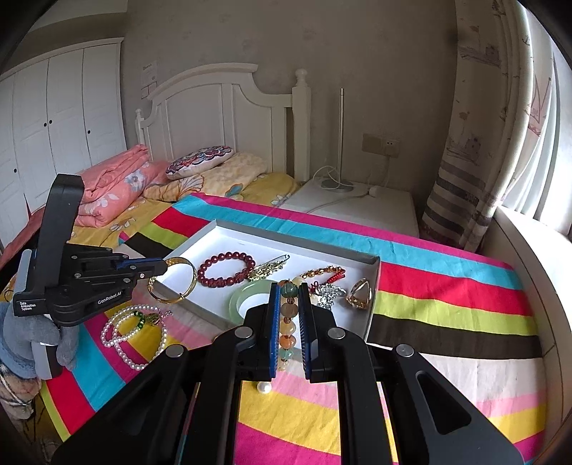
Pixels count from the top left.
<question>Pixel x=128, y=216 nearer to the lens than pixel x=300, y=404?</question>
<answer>Nope.</answer>
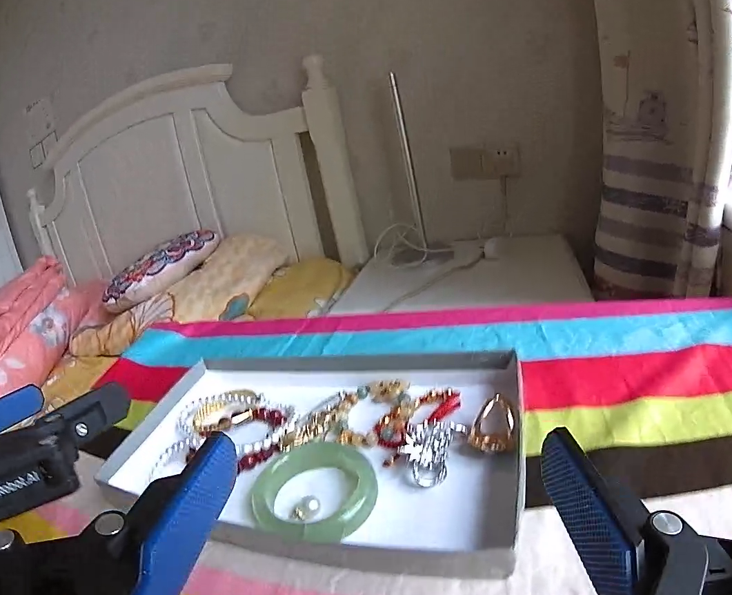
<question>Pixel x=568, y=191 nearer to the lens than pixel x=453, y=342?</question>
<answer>Nope.</answer>
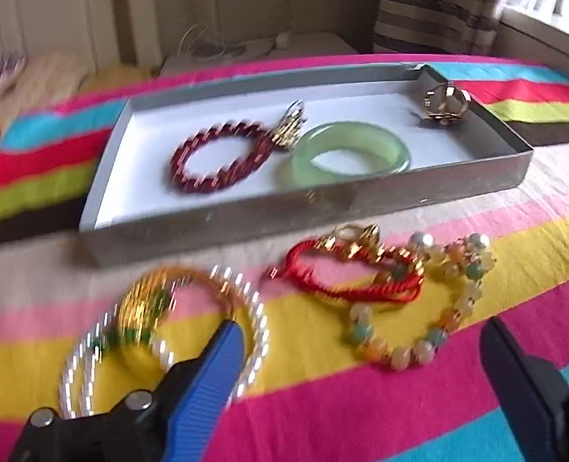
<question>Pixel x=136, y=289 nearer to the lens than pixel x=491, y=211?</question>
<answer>Yep.</answer>
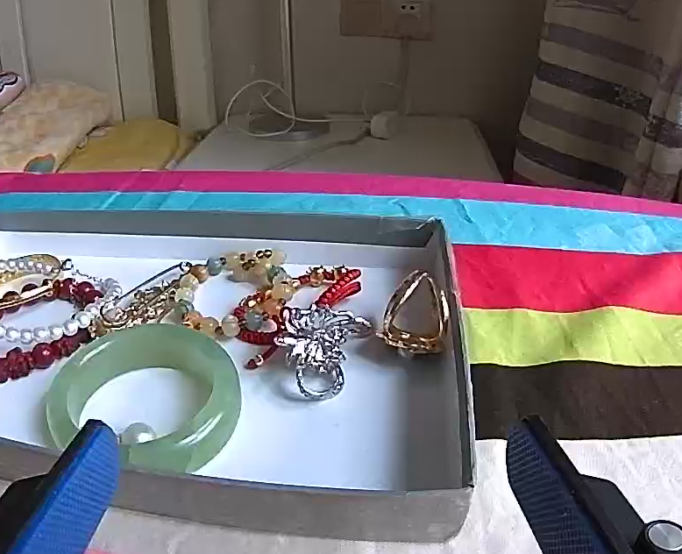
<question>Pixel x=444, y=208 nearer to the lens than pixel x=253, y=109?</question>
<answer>Yep.</answer>
